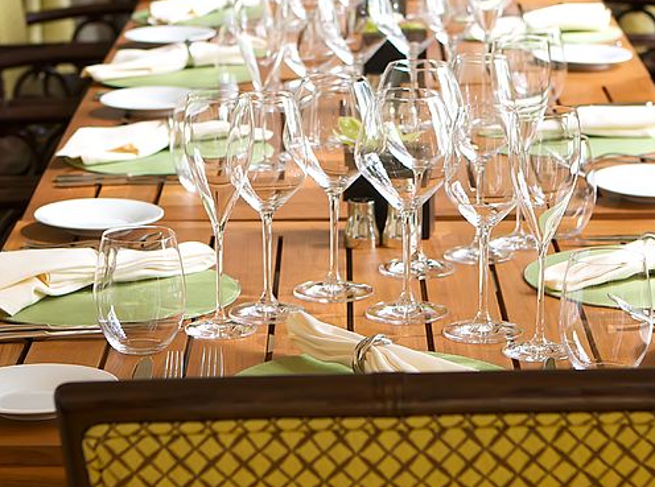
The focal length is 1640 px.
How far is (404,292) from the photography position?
1.80 meters

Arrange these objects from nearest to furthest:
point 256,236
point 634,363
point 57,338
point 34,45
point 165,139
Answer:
point 634,363, point 57,338, point 256,236, point 165,139, point 34,45

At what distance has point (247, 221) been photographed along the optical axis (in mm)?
2178

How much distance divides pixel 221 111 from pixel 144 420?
2.74ft

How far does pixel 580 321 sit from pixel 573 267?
91 millimetres

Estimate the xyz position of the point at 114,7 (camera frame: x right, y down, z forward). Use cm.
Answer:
(-54, -60, 418)

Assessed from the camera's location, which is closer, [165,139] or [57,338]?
[57,338]

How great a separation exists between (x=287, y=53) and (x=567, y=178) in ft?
3.60

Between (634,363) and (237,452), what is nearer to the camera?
(237,452)

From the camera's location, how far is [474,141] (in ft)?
5.94

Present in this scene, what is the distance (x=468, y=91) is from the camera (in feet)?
6.46

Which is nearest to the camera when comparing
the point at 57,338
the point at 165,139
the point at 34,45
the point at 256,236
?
the point at 57,338

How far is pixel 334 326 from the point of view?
5.51ft

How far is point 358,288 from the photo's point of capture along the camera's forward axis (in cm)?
187

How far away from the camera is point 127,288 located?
1.58 m

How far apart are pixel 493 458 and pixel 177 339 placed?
741 mm

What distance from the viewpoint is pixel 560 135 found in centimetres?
171

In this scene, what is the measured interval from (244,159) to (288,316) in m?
0.18

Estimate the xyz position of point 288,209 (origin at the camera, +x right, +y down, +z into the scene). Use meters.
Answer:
(-0.05, -0.05, 2.23)

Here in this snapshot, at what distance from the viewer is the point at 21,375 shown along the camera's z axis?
63.7 inches

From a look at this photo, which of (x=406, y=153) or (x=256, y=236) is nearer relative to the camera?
(x=406, y=153)

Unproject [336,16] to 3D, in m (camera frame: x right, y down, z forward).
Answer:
(0.01, -0.37, 2.70)

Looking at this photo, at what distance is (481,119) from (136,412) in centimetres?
94
